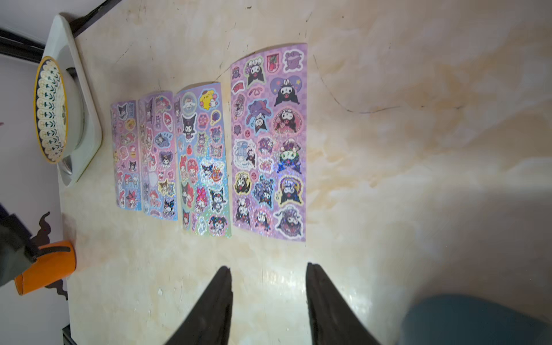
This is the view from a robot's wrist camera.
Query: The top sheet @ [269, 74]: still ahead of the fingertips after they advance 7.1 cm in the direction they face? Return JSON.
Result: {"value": true}
